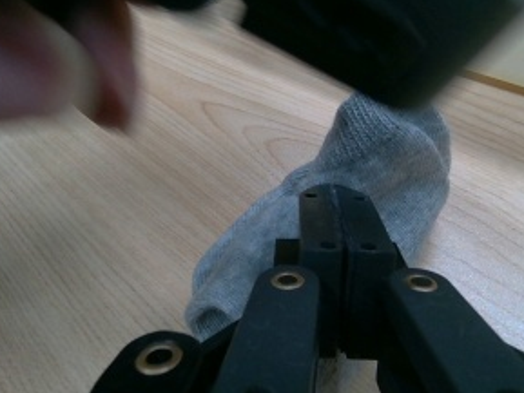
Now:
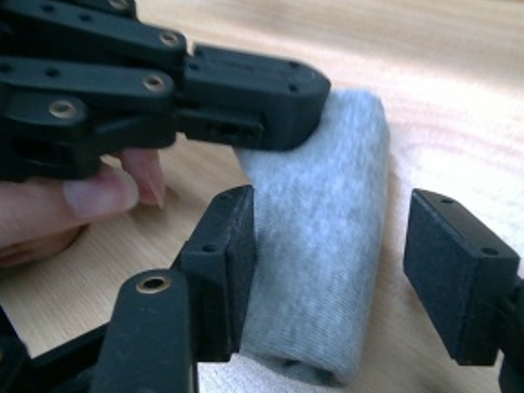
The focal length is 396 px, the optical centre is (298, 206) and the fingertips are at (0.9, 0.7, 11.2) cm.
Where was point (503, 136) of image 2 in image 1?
[459, 199]
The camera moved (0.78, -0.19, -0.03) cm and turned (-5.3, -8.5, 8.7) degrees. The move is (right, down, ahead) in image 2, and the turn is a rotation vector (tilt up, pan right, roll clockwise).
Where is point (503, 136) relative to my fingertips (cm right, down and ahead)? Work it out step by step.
Match in image 1: (459, 199)
Lens distortion: small
With the camera's turn undone = (459, 199) rotated by (5.3, 8.5, -8.7) degrees = (528, 129)
Shift in x = 528 - 503 = 25 px
Pixels from centre = 528 - 298 = 230 px
Depth = (focal length × move right - pixels from centre × move ahead) / shift = (396 × 0.78 - 230 × (-0.03)) / 25 = (308.88 - (-6.9)) / 25 = 315.78 / 25 = 12.6 cm
Right of the camera = (x - centre x) × depth / focal length = (503 - 298) × 12.6 / 396 = 6.5 cm
Down from the camera = (y - centre y) × depth / focal length = (136 - 206) × 12.6 / 396 = -2.2 cm
From the fingertips = (right, down, depth) - fingertips = (6.5, -2.2, 12.6) - (0.9, 0.7, 11.2) = (5.6, -2.9, 1.4) cm
Between the fingers? no
